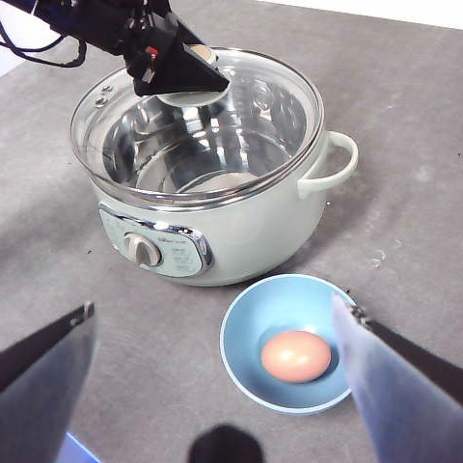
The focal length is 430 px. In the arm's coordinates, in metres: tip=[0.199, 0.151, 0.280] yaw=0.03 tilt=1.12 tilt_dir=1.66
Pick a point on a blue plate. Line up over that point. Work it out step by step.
Blue plate: pixel (235, 358)
Going straight down, the gripper lands: below the image
Offset right in the image ≈ -0.011 m
Offset up in the image ≈ 0.099 m
Image right, in the arm's axes = (cos(yaw), sin(yaw)) = (cos(0.03), sin(0.03)) = (1.000, 0.030)
Image up, in the arm's axes = (-sin(yaw), cos(yaw)) = (-0.030, 1.000)
Move = offset right × image right + offset up × image up = -0.011 × (1.000, 0.030) + 0.099 × (-0.030, 1.000) = (-0.014, 0.099) m
New position = tip + move = (0.199, 0.151) + (-0.014, 0.099) = (0.185, 0.250) m
Distance to move = √((-0.014)² + 0.099²) = 0.100 m
Lined up to begin with (within 0.02 m)? 0.100 ≥ 0.02, so no
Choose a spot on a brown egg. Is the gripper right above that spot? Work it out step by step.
Brown egg: pixel (295, 354)
Going straight down, the gripper lands: below the image
Offset right in the image ≈ 0.039 m
Offset up in the image ≈ 0.100 m
Image right, in the arm's axes = (cos(yaw), sin(yaw)) = (cos(0.03), sin(0.03)) = (1.000, 0.030)
Image up, in the arm's axes = (-sin(yaw), cos(yaw)) = (-0.030, 1.000)
Move = offset right × image right + offset up × image up = 0.039 × (1.000, 0.030) + 0.100 × (-0.030, 1.000) = (0.036, 0.101) m
New position = tip + move = (0.199, 0.151) + (0.036, 0.101) = (0.235, 0.252) m
Distance to move = √(0.036² + 0.101²) = 0.107 m
Lined up (within 0.02 m)? 0.107 ≥ 0.02, so no
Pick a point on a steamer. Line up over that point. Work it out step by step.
Steamer: pixel (250, 232)
Going straight down, the gripper lands: below the image
Offset right in the image ≈ 0.009 m
Offset up in the image ≈ 0.184 m
Image right, in the arm's axes = (cos(yaw), sin(yaw)) = (cos(0.03), sin(0.03)) = (1.000, 0.030)
Image up, in the arm's axes = (-sin(yaw), cos(yaw)) = (-0.030, 1.000)
Move = offset right × image right + offset up × image up = 0.009 × (1.000, 0.030) + 0.184 × (-0.030, 1.000) = (0.003, 0.184) m
New position = tip + move = (0.199, 0.151) + (0.003, 0.184) = (0.202, 0.335) m
Distance to move = √(0.003² + 0.184²) = 0.184 m
Lined up to begin with (within 0.02 m)? 0.184 ≥ 0.02, so no
